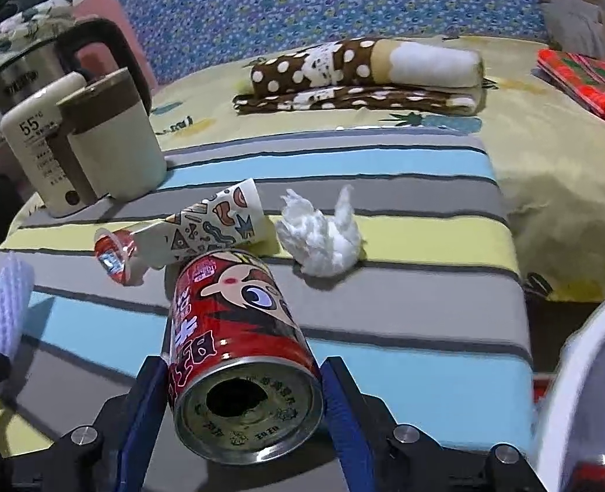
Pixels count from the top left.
Depth reading at the surface at (117, 258)? Use a full sentence.
Answer:
The surface at (117, 258) has a depth from the camera of 9.3 inches.
Depth reading at the surface at (469, 344)? Use a full sentence.
Answer:
The surface at (469, 344) has a depth from the camera of 6.0 inches.
Depth reading at the surface at (401, 389)? Use a full sentence.
Answer:
The surface at (401, 389) has a depth from the camera of 5.6 inches.
Depth reading at the surface at (174, 30)? Use a full sentence.
Answer:
The surface at (174, 30) has a depth from the camera of 48.4 inches.
Depth reading at the surface at (524, 435)? Use a full sentence.
Answer:
The surface at (524, 435) has a depth from the camera of 4.4 inches.
Depth reading at the surface at (469, 381)? Use a full sentence.
Answer:
The surface at (469, 381) has a depth from the camera of 5.4 inches.
Report the depth value at the surface at (125, 220). Use a full sentence.
Answer:
The camera's distance to the surface at (125, 220) comes out to 12.8 inches.
